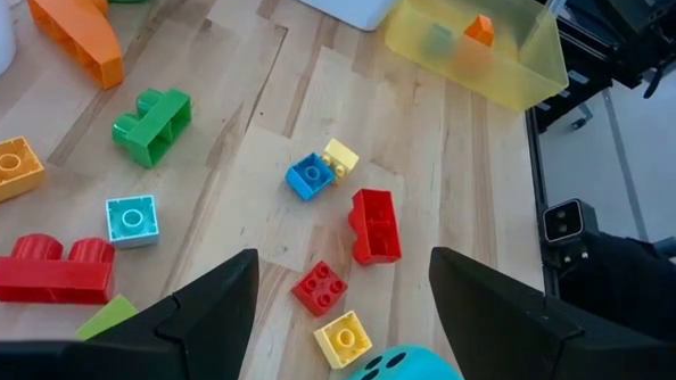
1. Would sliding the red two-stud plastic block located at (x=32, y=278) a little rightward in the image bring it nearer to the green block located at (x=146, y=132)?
yes
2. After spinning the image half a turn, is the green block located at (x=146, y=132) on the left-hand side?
no
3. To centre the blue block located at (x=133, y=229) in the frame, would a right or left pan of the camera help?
left
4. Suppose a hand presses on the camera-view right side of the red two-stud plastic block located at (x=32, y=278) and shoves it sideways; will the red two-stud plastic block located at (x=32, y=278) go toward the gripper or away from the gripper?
away from the gripper
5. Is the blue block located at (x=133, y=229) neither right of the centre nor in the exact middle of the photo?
yes
